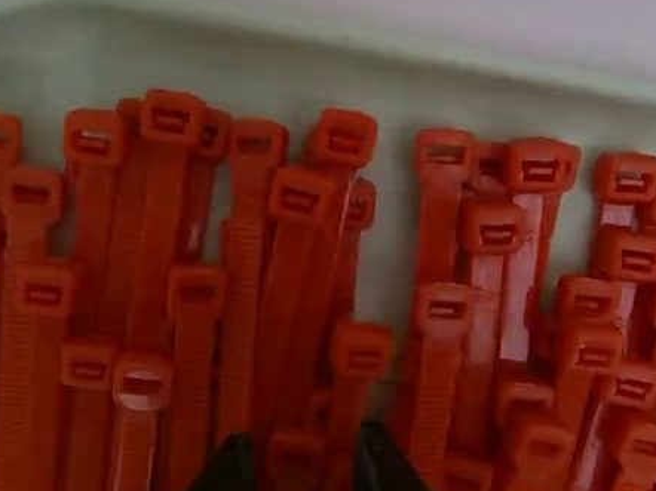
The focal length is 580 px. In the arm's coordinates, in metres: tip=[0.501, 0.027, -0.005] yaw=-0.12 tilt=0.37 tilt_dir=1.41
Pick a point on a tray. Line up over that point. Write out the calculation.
Tray: pixel (37, 57)
Where the gripper would land: (304, 443)
Error right in the image ≈ -0.043 m
Error up in the image ≈ 0.065 m
Image right, in the arm's axes = (cos(yaw), sin(yaw)) = (cos(-0.12), sin(-0.12)) = (0.993, -0.120)
Image up, in the arm's axes = (-sin(yaw), cos(yaw)) = (0.120, 0.993)
Move = error right × image right + error up × image up = -0.043 × (0.993, -0.120) + 0.065 × (0.120, 0.993) = (-0.035, 0.070) m
New position = tip + move = (0.501, 0.027) + (-0.035, 0.070) = (0.466, 0.097) m
Length of the move = √((-0.035)² + 0.070²) = 0.078 m
Lined up already (within 0.02 m)? 0.078 ≥ 0.02, so no
